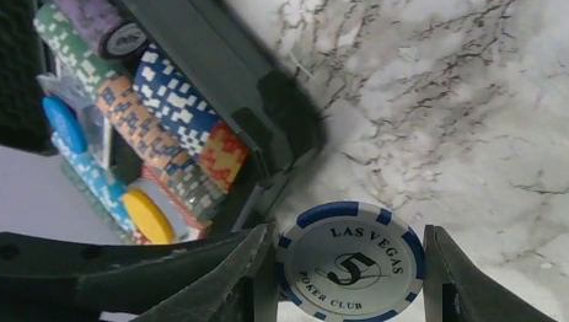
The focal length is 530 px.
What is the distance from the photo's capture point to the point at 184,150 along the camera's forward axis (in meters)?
0.350

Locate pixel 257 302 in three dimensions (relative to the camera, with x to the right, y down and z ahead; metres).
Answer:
(-0.005, 0.026, 0.101)

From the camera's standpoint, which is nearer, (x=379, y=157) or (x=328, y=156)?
(x=379, y=157)

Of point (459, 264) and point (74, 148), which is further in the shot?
point (74, 148)

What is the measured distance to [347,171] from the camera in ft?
1.080

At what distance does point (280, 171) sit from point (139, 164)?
17.1 cm

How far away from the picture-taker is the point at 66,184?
2.585 feet

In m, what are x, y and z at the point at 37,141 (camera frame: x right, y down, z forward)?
(-0.249, -0.019, 0.595)

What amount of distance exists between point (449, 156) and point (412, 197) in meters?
0.045

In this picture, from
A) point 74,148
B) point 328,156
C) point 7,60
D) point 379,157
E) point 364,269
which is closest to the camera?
point 364,269

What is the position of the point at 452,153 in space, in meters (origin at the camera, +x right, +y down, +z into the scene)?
(0.083, -0.004, 0.255)

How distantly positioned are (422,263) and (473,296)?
0.053 m

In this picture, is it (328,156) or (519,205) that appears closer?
(519,205)

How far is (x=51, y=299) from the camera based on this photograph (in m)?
0.230

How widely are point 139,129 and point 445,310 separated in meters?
0.299

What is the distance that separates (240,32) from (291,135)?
0.071 meters

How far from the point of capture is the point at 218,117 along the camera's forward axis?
0.303 metres

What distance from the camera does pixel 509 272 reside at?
0.267m

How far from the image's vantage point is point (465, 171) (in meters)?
0.255

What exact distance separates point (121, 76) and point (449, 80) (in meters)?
0.217

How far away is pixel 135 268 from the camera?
21.7 centimetres

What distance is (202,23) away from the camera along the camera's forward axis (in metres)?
0.314

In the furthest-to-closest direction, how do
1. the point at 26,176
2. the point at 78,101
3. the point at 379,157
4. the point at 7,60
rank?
the point at 26,176 > the point at 7,60 > the point at 78,101 > the point at 379,157
